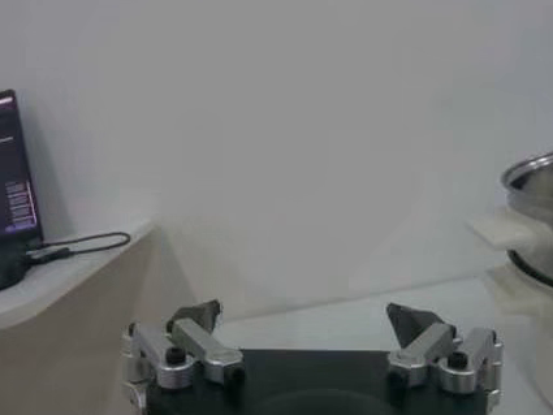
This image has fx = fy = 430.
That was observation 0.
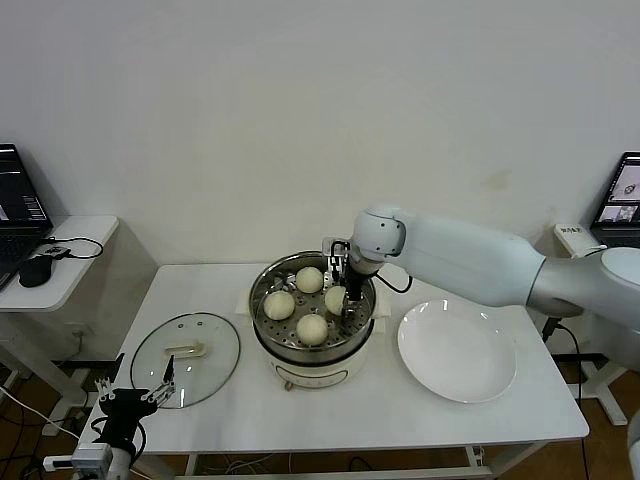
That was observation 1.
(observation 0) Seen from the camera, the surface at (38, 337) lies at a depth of 0.759 meters.
